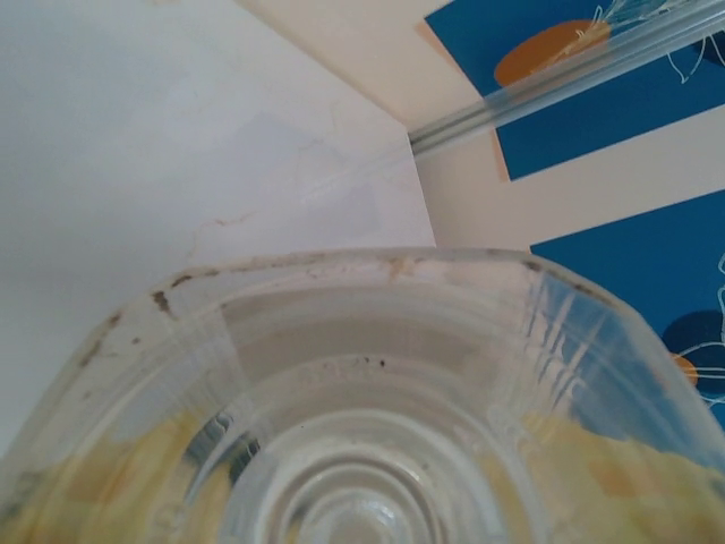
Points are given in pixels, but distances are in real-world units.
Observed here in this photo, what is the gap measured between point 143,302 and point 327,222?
0.228m

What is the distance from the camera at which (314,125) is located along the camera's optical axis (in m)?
0.481

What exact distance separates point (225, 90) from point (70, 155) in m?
0.163

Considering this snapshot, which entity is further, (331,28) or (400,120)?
(400,120)

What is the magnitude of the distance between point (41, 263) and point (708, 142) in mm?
762

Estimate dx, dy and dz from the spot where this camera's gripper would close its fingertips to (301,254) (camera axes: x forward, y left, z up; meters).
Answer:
(0.306, 0.056, 0.050)

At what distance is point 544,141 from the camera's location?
709mm

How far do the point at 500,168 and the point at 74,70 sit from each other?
63.0cm

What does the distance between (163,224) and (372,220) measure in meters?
0.294

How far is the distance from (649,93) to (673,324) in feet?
1.096

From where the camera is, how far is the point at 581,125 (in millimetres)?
683

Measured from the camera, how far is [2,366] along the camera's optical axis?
19.0cm

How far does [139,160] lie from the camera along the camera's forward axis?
0.279 m

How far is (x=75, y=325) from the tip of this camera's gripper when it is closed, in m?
0.192

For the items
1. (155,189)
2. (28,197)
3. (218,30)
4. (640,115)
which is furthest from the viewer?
(640,115)

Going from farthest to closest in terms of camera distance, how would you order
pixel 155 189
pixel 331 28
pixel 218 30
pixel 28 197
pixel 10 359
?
pixel 331 28, pixel 218 30, pixel 155 189, pixel 28 197, pixel 10 359

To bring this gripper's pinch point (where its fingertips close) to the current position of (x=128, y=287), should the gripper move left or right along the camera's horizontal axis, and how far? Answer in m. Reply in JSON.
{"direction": "left", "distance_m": 0.134}

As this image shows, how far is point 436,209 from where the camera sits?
795 mm

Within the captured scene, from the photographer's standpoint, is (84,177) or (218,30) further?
(218,30)

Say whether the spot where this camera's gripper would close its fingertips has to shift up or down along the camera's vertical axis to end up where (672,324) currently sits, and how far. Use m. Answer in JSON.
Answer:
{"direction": "down", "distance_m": 0.040}

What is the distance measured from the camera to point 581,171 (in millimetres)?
682

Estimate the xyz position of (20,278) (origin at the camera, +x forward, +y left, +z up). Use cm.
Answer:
(20.5, 15.9, -0.3)

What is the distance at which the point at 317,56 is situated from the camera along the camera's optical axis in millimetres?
525

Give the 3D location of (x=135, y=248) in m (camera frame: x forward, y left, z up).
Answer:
(0.259, 0.133, 0.013)

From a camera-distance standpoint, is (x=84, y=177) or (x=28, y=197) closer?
(x=28, y=197)

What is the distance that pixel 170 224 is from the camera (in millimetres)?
286

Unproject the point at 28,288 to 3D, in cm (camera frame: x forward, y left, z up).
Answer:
(20.7, 15.7, -0.8)
